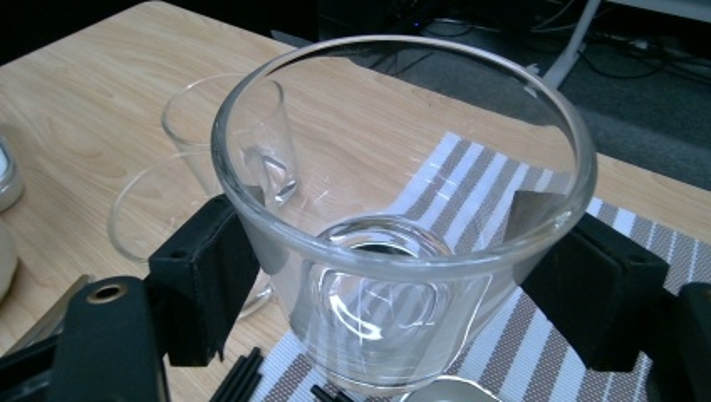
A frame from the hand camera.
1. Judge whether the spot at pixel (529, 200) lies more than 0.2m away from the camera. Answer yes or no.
No.
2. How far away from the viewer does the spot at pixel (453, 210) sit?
0.111m.
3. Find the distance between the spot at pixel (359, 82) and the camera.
0.095m.
